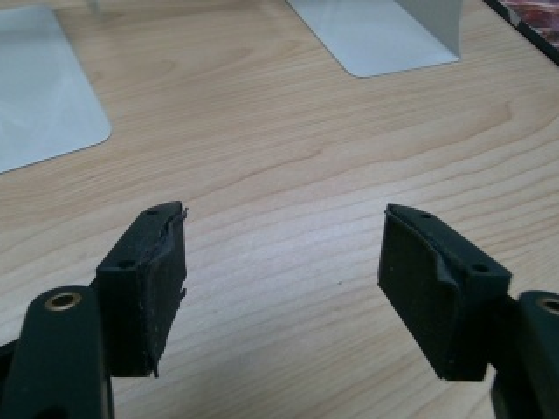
<question>Is the point at (423, 156) nearer to the camera than the point at (315, 364), or the other way round? Format: JSON</question>
<answer>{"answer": "point at (315, 364)"}</answer>
<question>distance the point at (423, 156) and the point at (294, 350)
(Unit: inches) Format: JSON</question>
<answer>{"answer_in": 4.9}</answer>
<question>Estimate depth: the point at (322, 196). (Unit: inches) Format: JSON</question>
<answer>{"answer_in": 7.0}</answer>
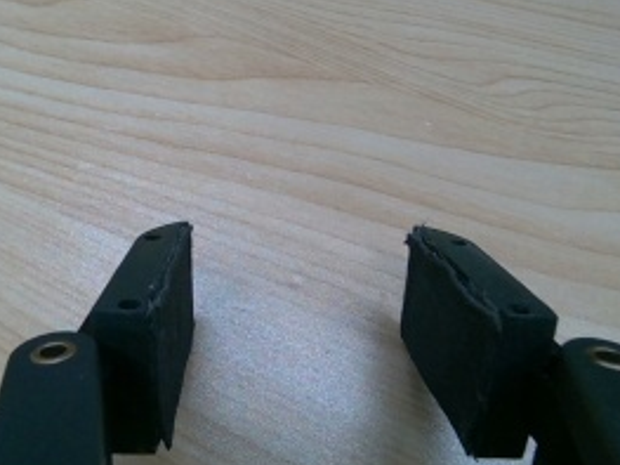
<question>Is the point at (175, 152) nearer to the camera than the point at (458, 381), or the other way round? Format: JSON</question>
<answer>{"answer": "point at (458, 381)"}</answer>
<question>distance the point at (175, 152) and the point at (609, 86)
(Unit: inches) Format: JSON</question>
<answer>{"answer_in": 5.4}</answer>
<question>Estimate depth: the point at (401, 227). (Unit: inches) Format: JSON</question>
<answer>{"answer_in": 5.1}</answer>
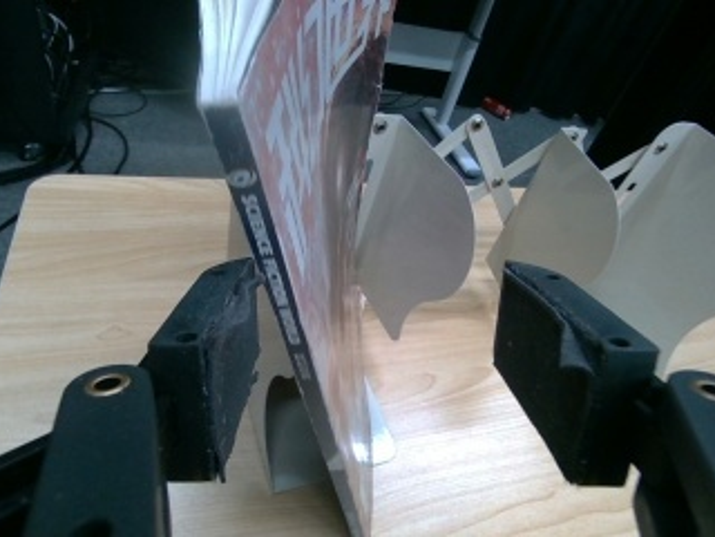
<question>Is the point at (32, 168) nearer to the camera than the point at (546, 95), or the other way round? Format: JSON</question>
<answer>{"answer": "point at (32, 168)"}</answer>
<question>distance the point at (282, 466) and the point at (519, 66)
(Unit: inches) Format: JSON</question>
<answer>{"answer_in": 96.9}</answer>
<question>Estimate depth: the point at (711, 294). (Unit: inches) Format: JSON</question>
<answer>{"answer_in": 14.1}</answer>
